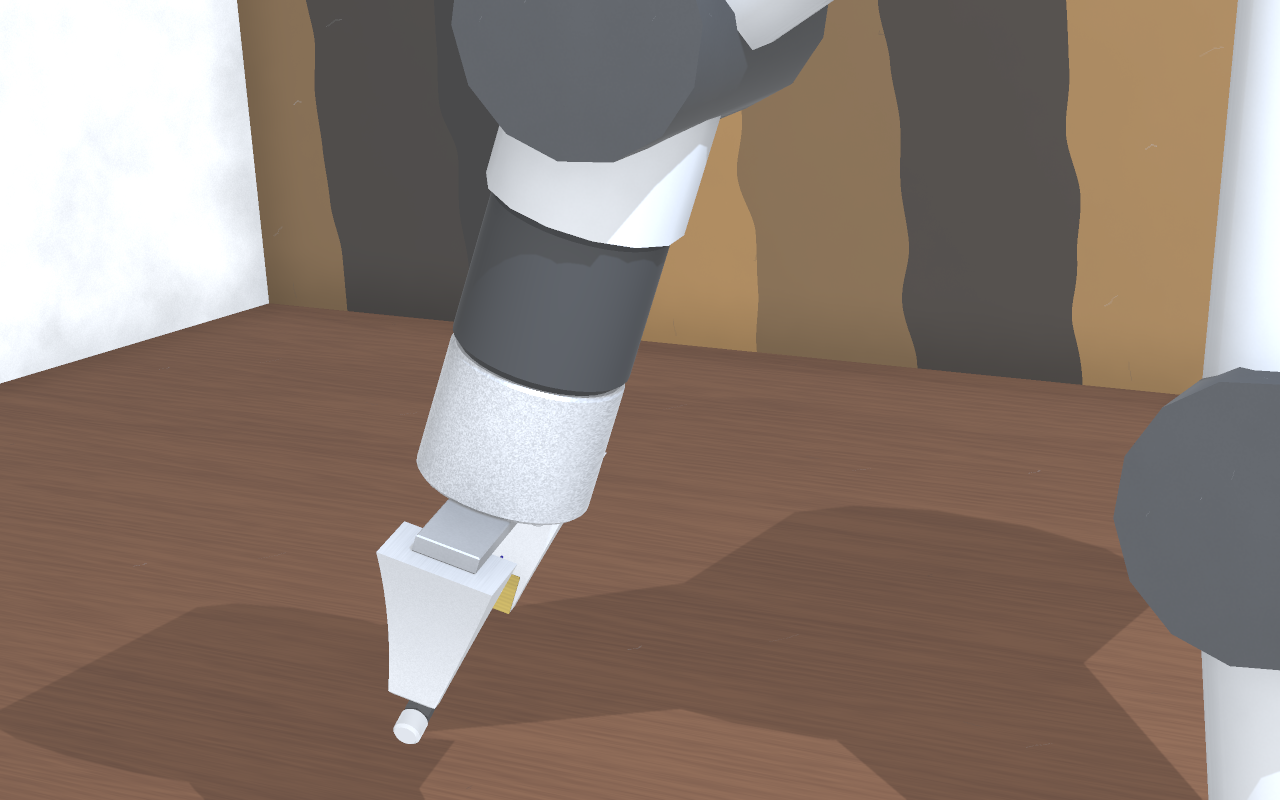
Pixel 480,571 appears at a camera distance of 118.1 centimetres.
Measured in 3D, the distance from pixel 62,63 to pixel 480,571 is 104.8 centimetres.
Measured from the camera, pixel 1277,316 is 105.7 centimetres away.
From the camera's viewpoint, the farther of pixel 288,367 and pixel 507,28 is pixel 288,367.
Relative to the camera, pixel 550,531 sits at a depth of 128.0 centimetres.
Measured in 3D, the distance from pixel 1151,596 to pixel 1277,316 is 9.0 centimetres.
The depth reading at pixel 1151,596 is 108.1 centimetres.
